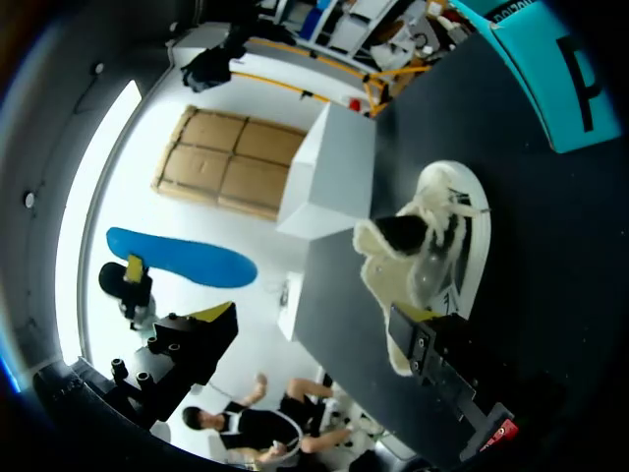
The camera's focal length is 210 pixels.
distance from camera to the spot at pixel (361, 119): 19 in
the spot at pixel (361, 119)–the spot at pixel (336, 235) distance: 13 in
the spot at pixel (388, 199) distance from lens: 15 in
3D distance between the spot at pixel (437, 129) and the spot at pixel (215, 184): 57 in
